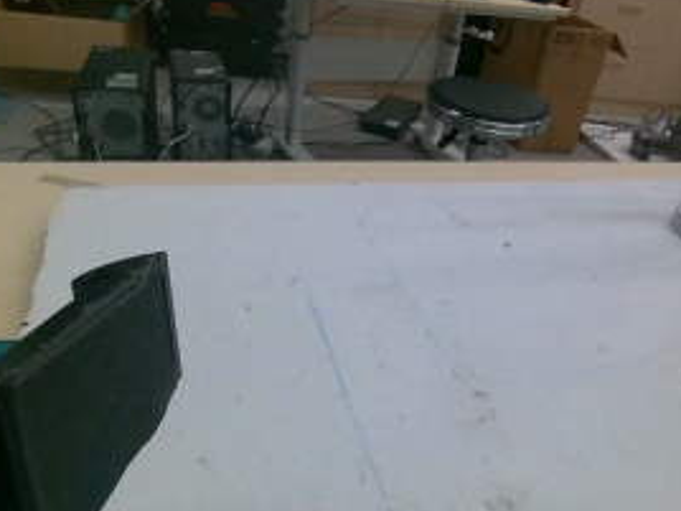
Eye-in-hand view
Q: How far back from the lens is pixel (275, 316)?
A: 281 millimetres
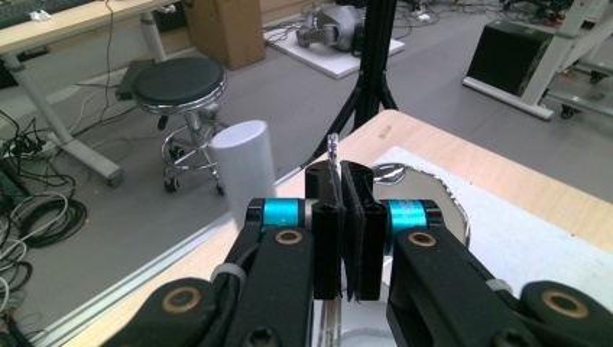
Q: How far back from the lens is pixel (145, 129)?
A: 1618 millimetres
